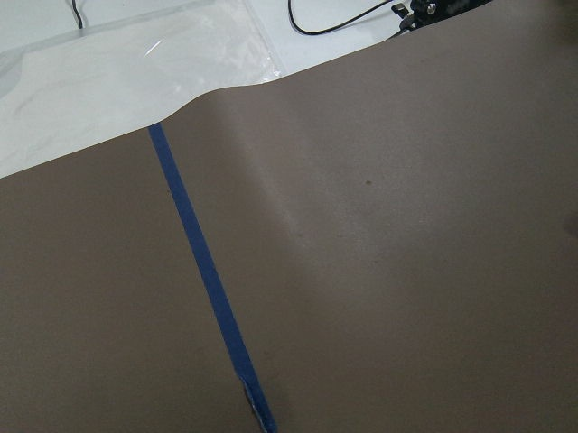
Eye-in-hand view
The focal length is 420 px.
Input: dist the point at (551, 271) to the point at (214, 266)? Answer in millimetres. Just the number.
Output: 204
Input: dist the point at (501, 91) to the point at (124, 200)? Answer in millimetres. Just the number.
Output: 289
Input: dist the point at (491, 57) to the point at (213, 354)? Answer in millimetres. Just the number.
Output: 306
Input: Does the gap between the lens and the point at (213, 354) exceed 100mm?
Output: Yes
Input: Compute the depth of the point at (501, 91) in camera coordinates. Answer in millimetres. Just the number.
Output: 318
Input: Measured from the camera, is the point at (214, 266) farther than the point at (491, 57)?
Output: No
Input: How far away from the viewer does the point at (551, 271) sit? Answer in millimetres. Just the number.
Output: 251
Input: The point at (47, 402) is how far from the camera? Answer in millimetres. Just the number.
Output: 232
